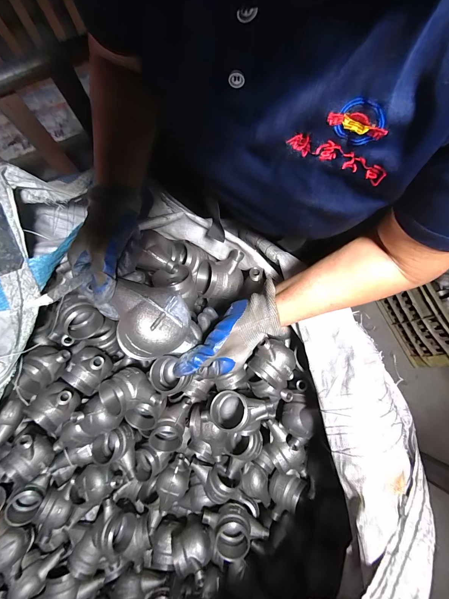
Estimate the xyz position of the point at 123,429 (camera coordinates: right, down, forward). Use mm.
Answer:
(-246, 313, 662)

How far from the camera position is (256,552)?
0.654 meters

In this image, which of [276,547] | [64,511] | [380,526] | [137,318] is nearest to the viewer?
[137,318]

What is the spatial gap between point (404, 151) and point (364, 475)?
44.5cm

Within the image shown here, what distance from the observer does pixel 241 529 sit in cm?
62.8

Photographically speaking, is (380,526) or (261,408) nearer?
(380,526)

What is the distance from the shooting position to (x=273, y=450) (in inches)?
25.18

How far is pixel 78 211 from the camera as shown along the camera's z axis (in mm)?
664

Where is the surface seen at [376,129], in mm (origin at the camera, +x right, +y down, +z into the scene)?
(89, -100, 146)

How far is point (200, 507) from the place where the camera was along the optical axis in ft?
2.260

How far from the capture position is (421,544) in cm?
38.4

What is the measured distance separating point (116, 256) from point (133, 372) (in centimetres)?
34.9

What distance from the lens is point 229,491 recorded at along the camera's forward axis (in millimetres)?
660

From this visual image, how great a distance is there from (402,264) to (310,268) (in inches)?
3.76

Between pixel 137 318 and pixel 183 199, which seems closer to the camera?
pixel 137 318

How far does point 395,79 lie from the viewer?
0.124m

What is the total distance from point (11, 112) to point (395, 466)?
830mm

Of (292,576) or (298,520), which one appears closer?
(292,576)

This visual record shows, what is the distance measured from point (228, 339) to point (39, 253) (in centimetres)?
47.4

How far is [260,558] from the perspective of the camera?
25.35 inches

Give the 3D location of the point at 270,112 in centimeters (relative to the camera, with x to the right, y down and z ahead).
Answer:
(3.3, -13.7, 18.1)

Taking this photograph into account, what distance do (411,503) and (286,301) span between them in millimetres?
368

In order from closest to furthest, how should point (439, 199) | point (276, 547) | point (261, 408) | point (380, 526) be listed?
1. point (439, 199)
2. point (380, 526)
3. point (261, 408)
4. point (276, 547)
